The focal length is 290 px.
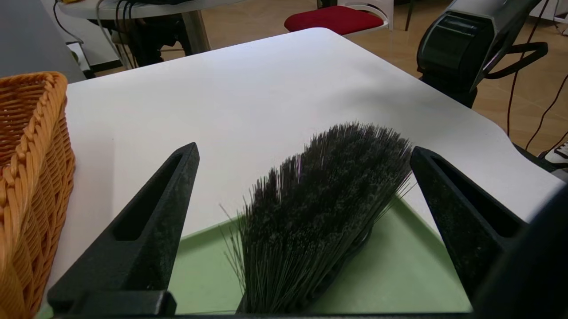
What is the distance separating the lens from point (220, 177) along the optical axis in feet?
0.92

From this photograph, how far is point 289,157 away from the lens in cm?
29.3

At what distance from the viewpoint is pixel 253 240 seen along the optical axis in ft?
0.41

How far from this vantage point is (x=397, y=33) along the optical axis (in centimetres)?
224.4

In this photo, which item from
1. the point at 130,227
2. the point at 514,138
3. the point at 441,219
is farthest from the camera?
the point at 514,138

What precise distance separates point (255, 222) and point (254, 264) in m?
0.02

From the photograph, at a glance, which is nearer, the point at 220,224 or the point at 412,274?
the point at 412,274

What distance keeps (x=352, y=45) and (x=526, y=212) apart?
1.179 ft

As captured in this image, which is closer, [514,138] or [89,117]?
[89,117]

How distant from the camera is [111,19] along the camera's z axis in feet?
2.44

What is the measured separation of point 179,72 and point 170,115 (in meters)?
0.13

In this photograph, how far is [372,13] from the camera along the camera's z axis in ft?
4.69

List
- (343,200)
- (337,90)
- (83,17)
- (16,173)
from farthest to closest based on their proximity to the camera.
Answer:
(83,17), (337,90), (16,173), (343,200)

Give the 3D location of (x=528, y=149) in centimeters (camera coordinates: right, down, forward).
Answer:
(105.4, -5.2, 121.6)

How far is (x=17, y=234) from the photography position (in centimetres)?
14.5

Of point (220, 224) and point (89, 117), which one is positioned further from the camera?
point (89, 117)

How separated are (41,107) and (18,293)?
0.14 m

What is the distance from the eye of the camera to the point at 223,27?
9.088 ft

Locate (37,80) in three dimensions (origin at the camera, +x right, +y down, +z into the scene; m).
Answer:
(-0.246, -0.080, 0.283)

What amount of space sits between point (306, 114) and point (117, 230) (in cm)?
28.8

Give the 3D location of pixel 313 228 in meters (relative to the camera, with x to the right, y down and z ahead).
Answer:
(0.013, 0.030, 0.128)

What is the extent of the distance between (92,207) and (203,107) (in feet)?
0.58

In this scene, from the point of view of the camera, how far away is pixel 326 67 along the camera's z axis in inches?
17.01
